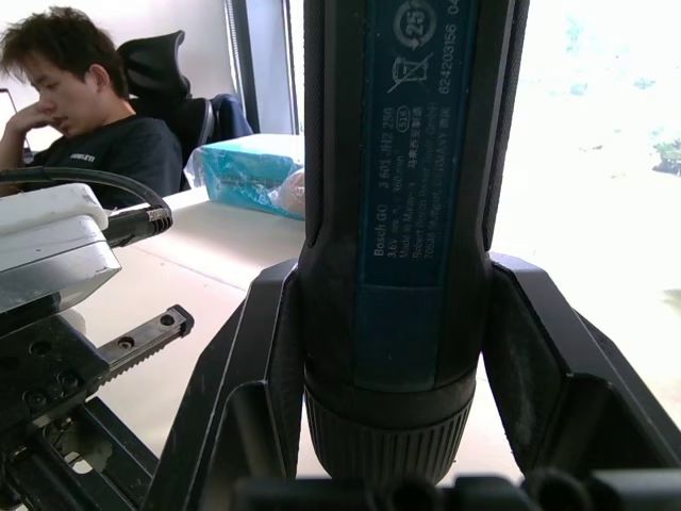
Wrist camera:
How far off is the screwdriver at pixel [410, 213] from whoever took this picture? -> ~2.6 in
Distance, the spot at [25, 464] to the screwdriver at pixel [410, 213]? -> ~5.4 in
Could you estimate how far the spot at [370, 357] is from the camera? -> ~3.0 in
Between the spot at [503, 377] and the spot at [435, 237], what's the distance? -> ~1.1 in
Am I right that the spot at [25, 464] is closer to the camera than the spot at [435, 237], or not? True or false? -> false
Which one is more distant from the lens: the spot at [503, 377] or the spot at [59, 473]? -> the spot at [59, 473]
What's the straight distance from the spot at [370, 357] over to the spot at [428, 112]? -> ~1.7 in
